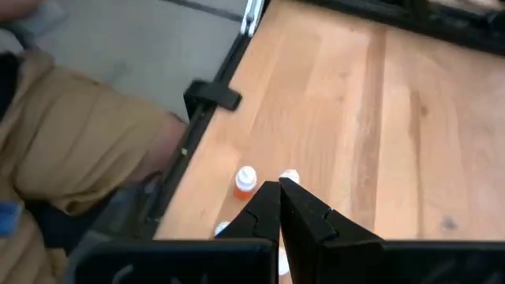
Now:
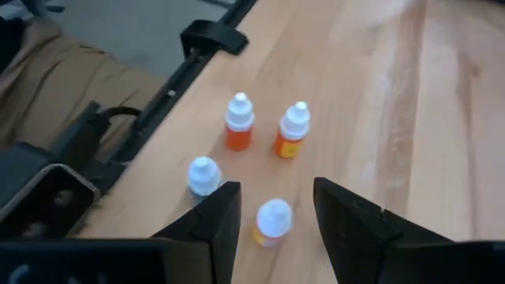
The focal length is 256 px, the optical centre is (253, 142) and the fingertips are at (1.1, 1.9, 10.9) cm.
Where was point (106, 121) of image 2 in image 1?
[143, 193]
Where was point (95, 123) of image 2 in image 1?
[136, 196]
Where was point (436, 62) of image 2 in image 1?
[394, 101]
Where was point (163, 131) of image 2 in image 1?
[183, 187]
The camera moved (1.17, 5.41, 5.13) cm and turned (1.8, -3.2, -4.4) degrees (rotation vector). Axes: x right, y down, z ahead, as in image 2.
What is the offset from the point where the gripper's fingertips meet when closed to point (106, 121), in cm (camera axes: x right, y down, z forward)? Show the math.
Same point in image 1: (143, 193)
Lens distortion: small
Without the rotation = (143, 193) rotated by (-1.8, 3.2, 4.4) degrees = (155, 192)
Disparity in y = 192 − 121 = 71 px
Pixels from centre = 192 − 142 = 50 px
Depth = (focal length × move down − pixels from centre × move ahead) ÷ disparity = (256 × 5.41 − 50 × 5.13) ÷ 71 = (1384.96 − 256.5) ÷ 71 = 1128.46 ÷ 71 = 15.9 cm
Right of the camera = (x − centre x) × depth ÷ focal length = (106 − 253) × 15.9 ÷ 256 = -9.1 cm
Down from the camera = (y − centre y) × depth ÷ focal length = (121 − 142) × 15.9 ÷ 256 = -1.3 cm
From the fingertips = (right, down, depth) − fingertips = (-9.1, -1.3, 15.9) − (1.1, 1.9, 10.9) = (-10.2, -3.2, 5.0) cm
Between the fingers? no
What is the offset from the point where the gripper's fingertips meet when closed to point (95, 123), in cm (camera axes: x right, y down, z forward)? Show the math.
Same point in image 1: (136, 196)
Lens distortion: small
Without the rotation = (136, 196) rotated by (-1.8, 3.2, 4.4) degrees = (148, 195)
Disparity in y = 195 − 123 = 72 px
Pixels from centre = 195 − 142 = 53 px
Depth = (focal length × move down − pixels from centre × move ahead) ÷ disparity = (256 × 5.41 − 53 × 5.13) ÷ 72 = (1384.96 − 271.89) ÷ 72 = 1113.07 ÷ 72 = 15.5 cm
Right of the camera = (x − centre x) × depth ÷ focal length = (95 − 253) × 15.5 ÷ 256 = -9.6 cm
Down from the camera = (y − centre y) × depth ÷ focal length = (123 − 142) × 15.5 ÷ 256 = -1.2 cm
From the fingertips = (right, down, depth) − fingertips = (-9.6, -1.2, 15.5) − (1.1, 1.9, 10.9) = (-10.7, -3.1, 4.6) cm
Between the fingers? no
